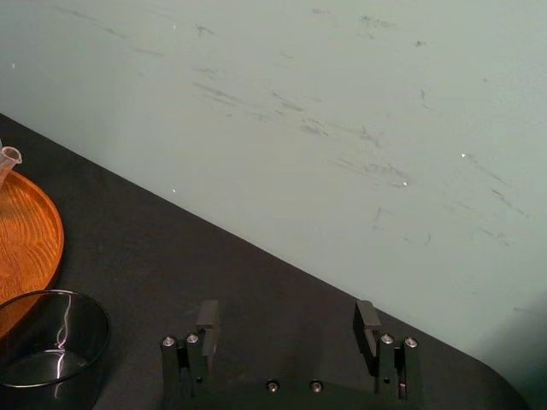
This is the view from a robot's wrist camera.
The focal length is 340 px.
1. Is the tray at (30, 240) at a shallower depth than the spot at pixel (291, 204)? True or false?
true
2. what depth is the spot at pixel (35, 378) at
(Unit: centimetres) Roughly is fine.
about 22 centimetres
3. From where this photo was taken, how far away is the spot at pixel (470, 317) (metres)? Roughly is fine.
about 0.41 metres
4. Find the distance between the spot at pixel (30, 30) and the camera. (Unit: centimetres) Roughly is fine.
about 45 centimetres
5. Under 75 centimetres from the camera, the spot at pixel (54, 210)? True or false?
true
